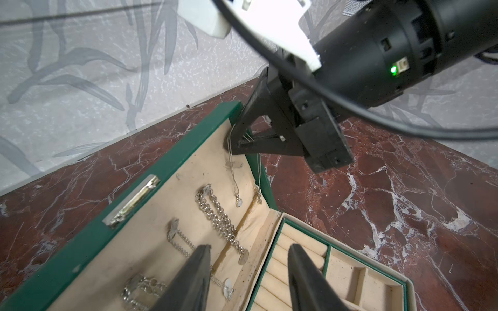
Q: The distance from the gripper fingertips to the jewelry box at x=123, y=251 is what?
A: Estimated at 80 millimeters.
